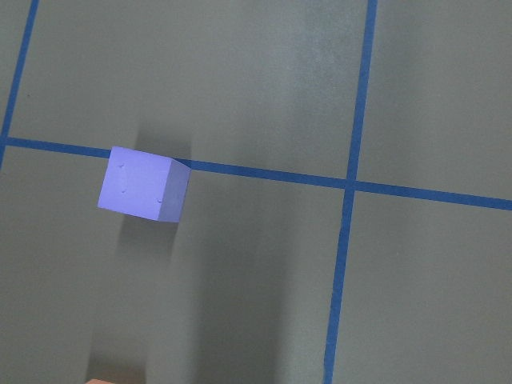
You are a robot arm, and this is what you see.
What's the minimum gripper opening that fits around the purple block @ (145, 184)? 3.2 in
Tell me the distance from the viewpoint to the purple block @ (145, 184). 13.5 in
